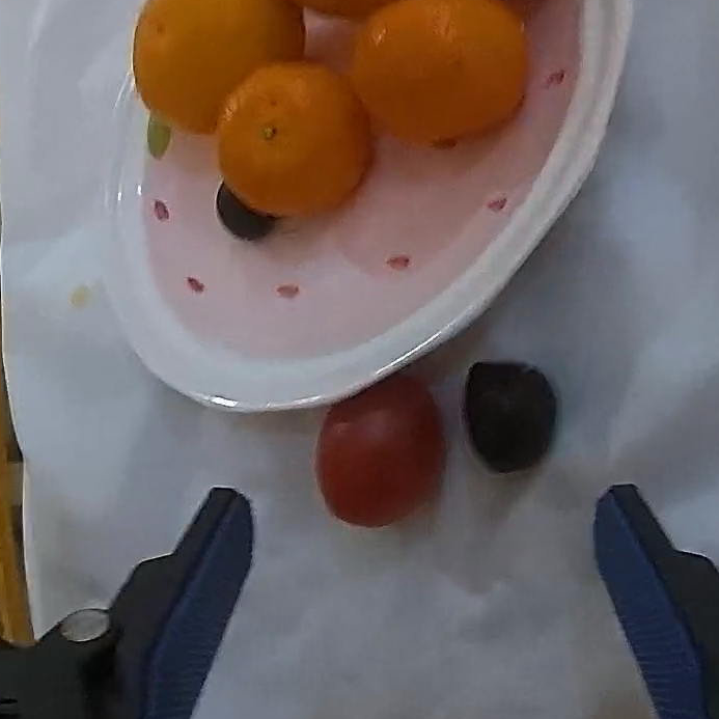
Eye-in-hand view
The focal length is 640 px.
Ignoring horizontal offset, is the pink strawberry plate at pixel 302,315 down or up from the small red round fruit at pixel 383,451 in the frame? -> up
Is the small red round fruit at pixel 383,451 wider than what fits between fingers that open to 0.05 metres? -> no
